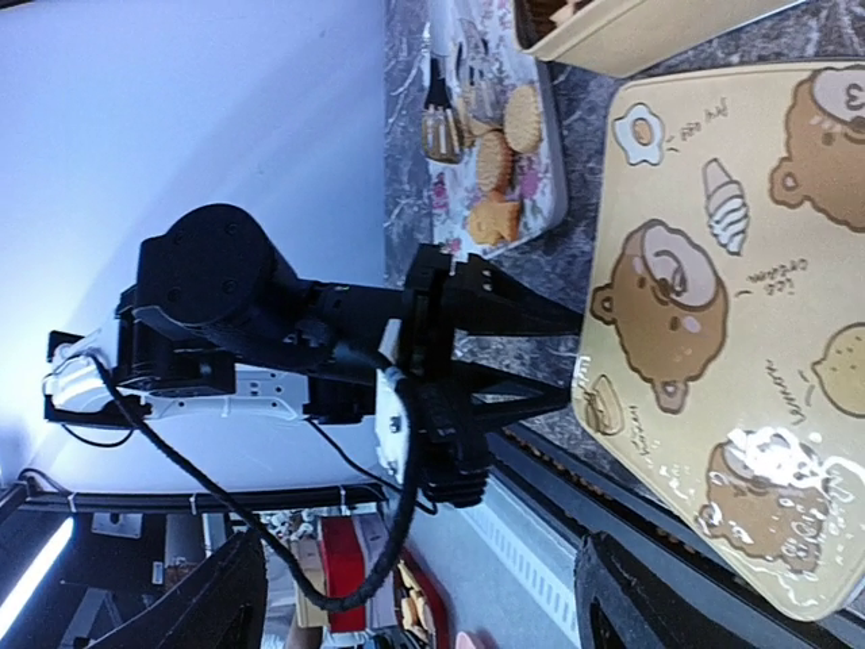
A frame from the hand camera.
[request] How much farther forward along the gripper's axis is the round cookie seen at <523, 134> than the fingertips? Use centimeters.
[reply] around 24.7 cm
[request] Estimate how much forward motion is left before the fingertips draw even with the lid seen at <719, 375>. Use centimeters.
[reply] around 6.6 cm
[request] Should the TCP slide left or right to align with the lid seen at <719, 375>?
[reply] right
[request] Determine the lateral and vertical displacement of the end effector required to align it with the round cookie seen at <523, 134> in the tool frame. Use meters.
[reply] right 0.067 m and up 0.079 m
